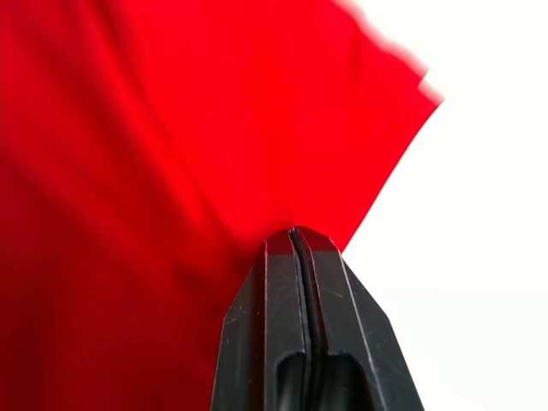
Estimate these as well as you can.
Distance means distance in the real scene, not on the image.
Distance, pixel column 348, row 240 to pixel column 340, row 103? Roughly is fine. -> Roughly 2 inches in a straight line.
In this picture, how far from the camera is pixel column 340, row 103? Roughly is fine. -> Maybe 5 inches.
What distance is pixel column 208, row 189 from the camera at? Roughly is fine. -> Somewhere near 4 inches.
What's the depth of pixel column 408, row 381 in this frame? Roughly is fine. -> The camera is 2 inches from pixel column 408, row 381.
